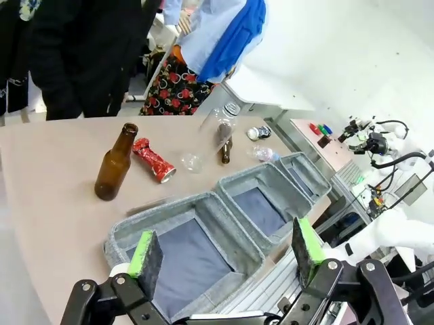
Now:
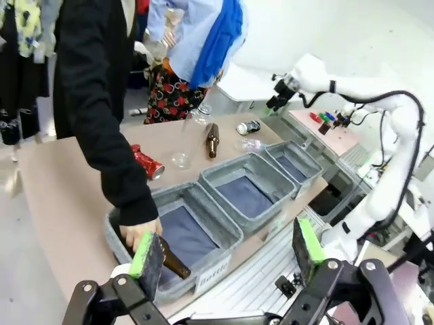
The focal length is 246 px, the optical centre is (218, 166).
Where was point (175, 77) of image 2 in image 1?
[184, 67]
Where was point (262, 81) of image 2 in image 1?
[267, 85]
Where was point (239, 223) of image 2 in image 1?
[259, 245]
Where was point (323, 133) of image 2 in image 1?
[322, 146]
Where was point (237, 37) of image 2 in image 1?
[256, 35]
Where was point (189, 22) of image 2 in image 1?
[209, 10]
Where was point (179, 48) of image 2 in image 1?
[193, 37]
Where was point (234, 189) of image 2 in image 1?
[247, 202]
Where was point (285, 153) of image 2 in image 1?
[293, 165]
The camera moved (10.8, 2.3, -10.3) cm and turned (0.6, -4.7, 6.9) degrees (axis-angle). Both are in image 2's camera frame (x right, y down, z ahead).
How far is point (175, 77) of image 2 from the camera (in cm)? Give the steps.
Match in image 1: (184, 67)
Lens distortion: too large to triangulate
Estimated depth ≈ 135.6 cm
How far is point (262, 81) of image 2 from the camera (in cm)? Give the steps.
Match in image 1: (267, 85)
Lens distortion: too large to triangulate
Estimated depth ≈ 203.7 cm
